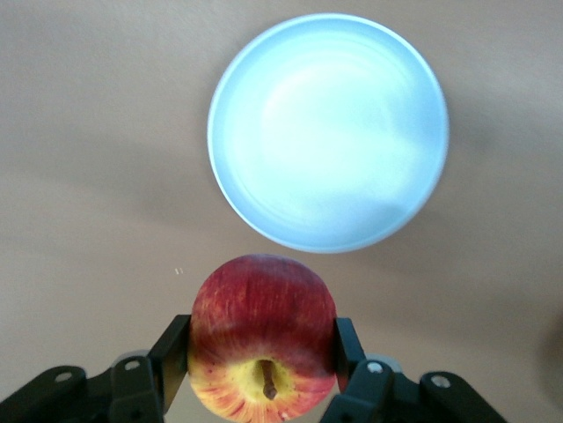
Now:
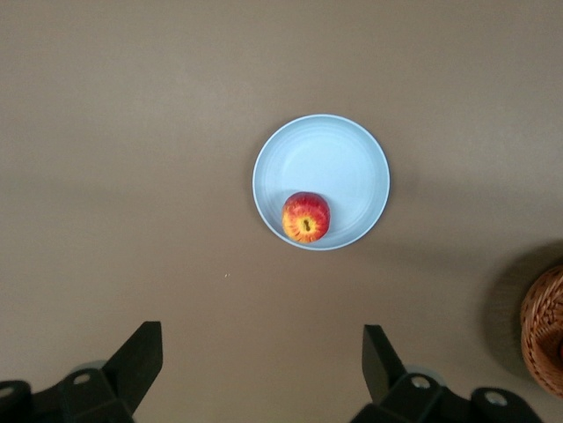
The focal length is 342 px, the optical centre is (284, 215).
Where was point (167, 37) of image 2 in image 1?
out of view
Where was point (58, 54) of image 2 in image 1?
out of view
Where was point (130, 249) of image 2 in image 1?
[37, 227]
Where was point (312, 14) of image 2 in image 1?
out of view
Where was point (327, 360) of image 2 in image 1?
hidden
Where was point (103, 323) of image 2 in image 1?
[17, 320]
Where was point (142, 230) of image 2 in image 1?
[50, 201]
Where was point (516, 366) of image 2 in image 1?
out of view
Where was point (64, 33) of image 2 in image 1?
out of view
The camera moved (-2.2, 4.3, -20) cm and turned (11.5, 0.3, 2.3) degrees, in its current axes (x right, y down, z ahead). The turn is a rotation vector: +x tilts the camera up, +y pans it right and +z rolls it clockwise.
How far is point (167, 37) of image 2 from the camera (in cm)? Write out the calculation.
In image 1: out of view, so can't triangulate
Depth ≈ 49.4 cm
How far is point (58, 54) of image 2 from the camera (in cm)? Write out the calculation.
In image 1: out of view, so can't triangulate
Depth ≈ 51.2 cm
